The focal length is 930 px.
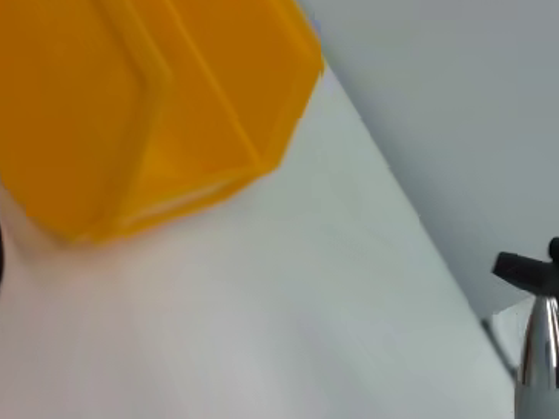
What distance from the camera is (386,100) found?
2.699 feet

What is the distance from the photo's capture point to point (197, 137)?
519 mm

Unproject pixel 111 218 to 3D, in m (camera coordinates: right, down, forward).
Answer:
(-0.073, 0.004, 0.410)

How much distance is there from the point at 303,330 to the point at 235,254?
62 mm

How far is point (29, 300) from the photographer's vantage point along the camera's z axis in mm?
419

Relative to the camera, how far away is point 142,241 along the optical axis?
490mm

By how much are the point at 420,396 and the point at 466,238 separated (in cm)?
24.2

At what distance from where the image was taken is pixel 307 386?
1.737ft

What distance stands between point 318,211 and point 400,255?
0.09 meters

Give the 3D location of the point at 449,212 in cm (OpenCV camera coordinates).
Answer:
(14.9, 0.3, 81.9)

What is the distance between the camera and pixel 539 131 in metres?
0.77

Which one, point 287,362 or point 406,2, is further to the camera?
point 406,2

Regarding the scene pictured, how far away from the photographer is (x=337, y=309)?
0.59 metres

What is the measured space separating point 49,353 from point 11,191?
0.265 ft

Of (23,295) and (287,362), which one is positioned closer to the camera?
(23,295)

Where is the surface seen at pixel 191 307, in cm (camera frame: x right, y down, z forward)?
(-4.6, 5.1, 49.2)

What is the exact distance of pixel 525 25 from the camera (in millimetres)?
746

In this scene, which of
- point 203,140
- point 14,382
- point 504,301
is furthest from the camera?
point 504,301

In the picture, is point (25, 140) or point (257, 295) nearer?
point (25, 140)

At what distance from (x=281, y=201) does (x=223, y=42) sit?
131 millimetres

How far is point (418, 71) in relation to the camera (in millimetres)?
800

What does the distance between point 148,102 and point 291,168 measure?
0.26 m

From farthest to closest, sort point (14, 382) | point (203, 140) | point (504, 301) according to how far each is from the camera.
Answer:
1. point (504, 301)
2. point (203, 140)
3. point (14, 382)
